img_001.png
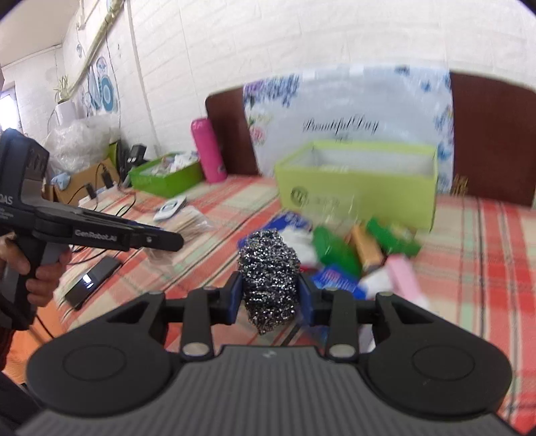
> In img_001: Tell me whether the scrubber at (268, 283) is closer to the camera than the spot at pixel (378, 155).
Yep
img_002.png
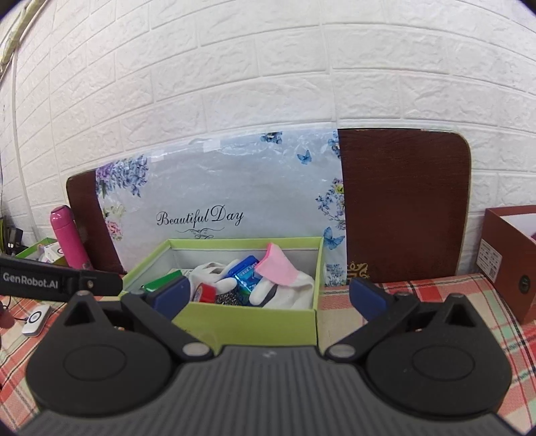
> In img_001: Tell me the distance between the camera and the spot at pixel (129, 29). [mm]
About 710 millimetres
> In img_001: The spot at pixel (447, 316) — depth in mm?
About 204 millimetres
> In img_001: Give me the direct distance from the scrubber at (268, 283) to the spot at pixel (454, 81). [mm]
About 470 millimetres
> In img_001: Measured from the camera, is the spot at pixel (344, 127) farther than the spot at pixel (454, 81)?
Yep
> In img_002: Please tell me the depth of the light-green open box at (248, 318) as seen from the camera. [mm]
About 243 millimetres
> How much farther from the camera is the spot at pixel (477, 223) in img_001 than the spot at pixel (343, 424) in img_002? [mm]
272 millimetres
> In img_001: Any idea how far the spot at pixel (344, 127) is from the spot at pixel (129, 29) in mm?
About 995 millimetres
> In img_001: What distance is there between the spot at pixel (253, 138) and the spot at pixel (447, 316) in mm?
About 585 millimetres
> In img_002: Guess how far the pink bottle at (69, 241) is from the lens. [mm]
About 461 millimetres
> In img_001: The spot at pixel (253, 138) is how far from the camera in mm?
About 636 millimetres
